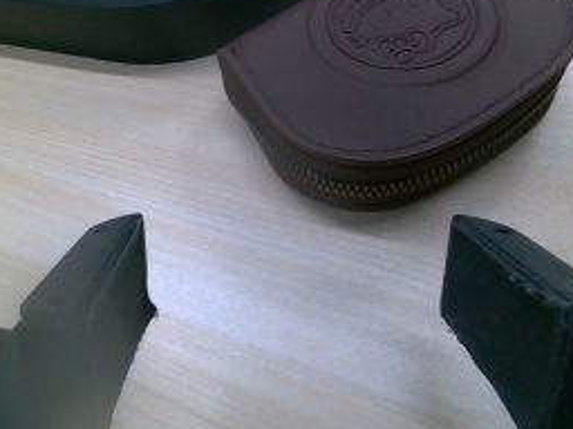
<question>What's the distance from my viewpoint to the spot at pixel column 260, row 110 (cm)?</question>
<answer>15 centimeters.</answer>
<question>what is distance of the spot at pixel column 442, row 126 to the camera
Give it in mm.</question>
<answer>136 millimeters.</answer>
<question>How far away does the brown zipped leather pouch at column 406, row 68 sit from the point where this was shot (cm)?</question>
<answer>15 centimeters.</answer>
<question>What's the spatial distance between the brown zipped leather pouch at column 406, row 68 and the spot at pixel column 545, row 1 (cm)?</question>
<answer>5 centimeters.</answer>
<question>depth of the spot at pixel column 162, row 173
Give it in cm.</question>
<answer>18 centimeters.</answer>
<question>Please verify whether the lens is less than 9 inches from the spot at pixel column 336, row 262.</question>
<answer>Yes.</answer>
